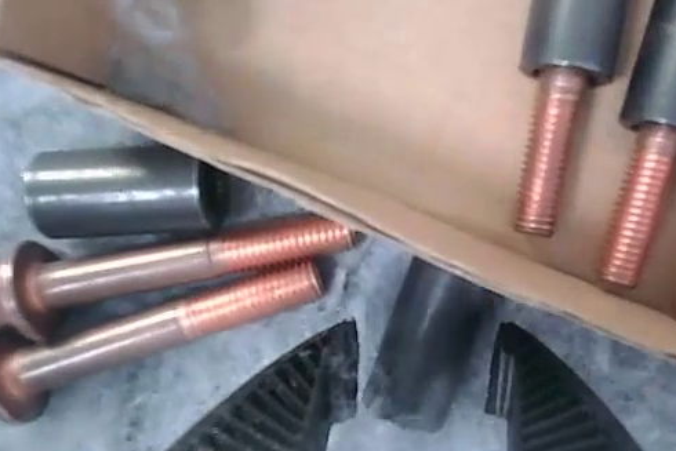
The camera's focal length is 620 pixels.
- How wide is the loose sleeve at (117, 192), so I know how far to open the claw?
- 1.9cm
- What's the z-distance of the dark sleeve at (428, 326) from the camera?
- 13.4cm
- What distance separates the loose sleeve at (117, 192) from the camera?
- 13.1cm
